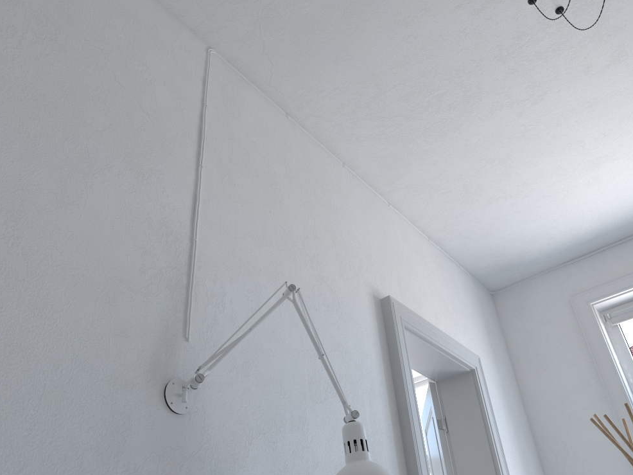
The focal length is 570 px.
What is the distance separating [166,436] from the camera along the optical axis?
4.57 ft

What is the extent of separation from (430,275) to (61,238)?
2.34 metres

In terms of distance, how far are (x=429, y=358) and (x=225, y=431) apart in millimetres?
1644

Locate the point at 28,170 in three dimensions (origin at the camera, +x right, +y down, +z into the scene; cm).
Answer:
(-71, -17, 141)

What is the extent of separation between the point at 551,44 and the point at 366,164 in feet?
3.40

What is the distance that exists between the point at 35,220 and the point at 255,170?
1025 millimetres

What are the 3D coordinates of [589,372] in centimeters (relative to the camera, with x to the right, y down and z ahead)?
(170, 84, 352)

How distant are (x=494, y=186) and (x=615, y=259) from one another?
115cm

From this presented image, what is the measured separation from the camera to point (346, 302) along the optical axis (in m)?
2.39

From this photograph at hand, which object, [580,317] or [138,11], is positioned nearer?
[138,11]

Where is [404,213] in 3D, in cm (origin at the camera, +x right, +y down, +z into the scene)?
(52, -14, 338)

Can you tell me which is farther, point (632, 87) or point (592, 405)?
point (592, 405)

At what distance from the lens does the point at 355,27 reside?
237 cm

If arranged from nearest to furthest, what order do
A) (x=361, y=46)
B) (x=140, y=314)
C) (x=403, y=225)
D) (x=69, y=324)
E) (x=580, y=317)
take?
(x=69, y=324), (x=140, y=314), (x=361, y=46), (x=403, y=225), (x=580, y=317)

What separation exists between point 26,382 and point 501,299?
3532 millimetres

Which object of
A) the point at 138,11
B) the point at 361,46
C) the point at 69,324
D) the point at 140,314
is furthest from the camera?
the point at 361,46

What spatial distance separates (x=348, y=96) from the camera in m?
2.65

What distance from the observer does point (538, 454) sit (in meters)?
3.50

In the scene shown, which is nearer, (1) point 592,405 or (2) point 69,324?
(2) point 69,324

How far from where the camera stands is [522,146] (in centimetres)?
299

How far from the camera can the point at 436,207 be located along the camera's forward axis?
3356mm

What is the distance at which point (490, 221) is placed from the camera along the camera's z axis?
349cm

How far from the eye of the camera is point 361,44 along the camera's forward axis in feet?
7.99
